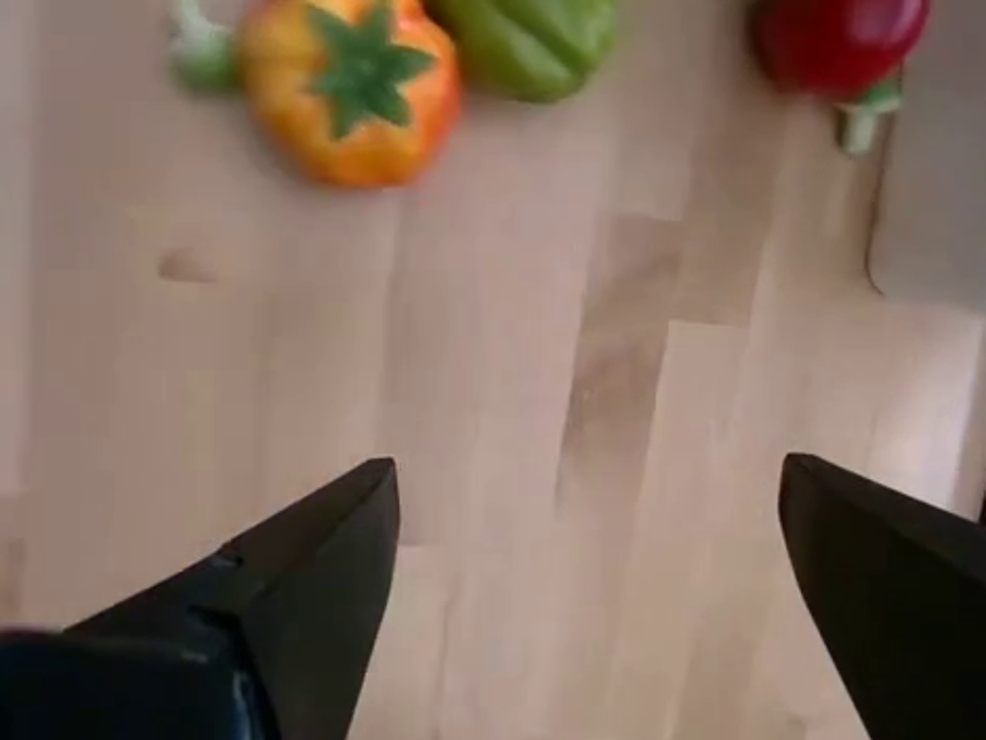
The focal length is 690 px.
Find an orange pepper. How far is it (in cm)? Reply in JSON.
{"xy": [352, 74], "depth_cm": 23.3}
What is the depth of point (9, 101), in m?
0.258
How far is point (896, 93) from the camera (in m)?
0.359
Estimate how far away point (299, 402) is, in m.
0.308
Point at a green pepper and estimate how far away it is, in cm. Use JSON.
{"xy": [532, 43], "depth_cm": 26.0}
